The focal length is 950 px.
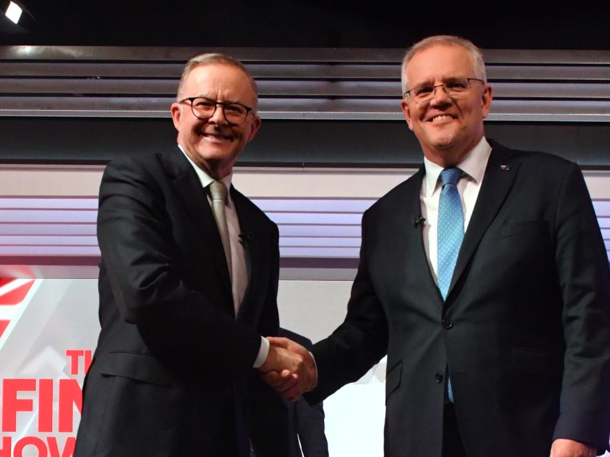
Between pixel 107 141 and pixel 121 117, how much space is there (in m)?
0.21

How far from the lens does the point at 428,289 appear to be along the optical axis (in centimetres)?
250

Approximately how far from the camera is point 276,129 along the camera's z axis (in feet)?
23.8

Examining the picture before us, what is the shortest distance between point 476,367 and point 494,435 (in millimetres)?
172

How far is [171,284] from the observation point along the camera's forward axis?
241cm

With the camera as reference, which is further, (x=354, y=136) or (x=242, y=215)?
(x=354, y=136)

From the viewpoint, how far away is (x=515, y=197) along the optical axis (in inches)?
99.2

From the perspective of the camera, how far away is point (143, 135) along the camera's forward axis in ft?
23.8

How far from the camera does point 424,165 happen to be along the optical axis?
109 inches

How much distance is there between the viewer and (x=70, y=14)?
22.9 ft

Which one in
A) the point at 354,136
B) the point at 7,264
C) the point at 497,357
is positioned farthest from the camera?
the point at 7,264

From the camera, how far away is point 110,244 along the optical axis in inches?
99.5

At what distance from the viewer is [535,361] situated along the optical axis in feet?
7.83

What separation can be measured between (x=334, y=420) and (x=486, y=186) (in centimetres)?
627

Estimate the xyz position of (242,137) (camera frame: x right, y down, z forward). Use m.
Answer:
(-0.18, -0.27, 2.77)

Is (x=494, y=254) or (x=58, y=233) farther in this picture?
(x=58, y=233)

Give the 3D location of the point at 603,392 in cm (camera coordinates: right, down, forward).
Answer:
(72, 40, 227)

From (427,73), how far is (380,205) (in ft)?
1.39

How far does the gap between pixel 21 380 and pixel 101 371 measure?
22.4 feet

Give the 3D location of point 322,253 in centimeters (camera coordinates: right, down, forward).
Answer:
(16, 23, 858)

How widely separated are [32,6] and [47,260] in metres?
2.74

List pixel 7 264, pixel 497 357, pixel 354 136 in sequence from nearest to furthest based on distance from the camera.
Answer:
pixel 497 357
pixel 354 136
pixel 7 264

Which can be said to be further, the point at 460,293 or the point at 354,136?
the point at 354,136
